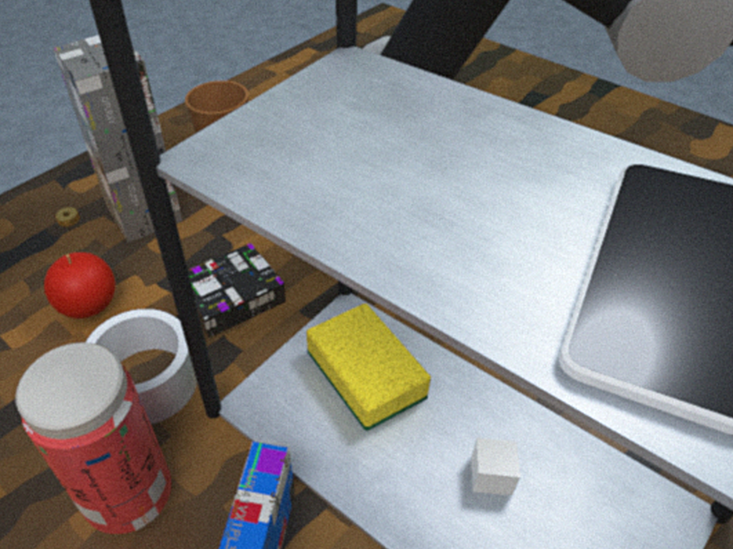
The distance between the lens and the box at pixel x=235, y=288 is 62cm.
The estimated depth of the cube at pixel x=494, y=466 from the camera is 49cm.
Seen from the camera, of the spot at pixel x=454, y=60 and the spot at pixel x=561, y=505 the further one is the spot at pixel x=454, y=60.
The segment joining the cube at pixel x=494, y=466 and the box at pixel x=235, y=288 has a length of 29cm.
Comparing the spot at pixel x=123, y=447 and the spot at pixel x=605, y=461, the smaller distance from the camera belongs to the spot at pixel x=123, y=447.
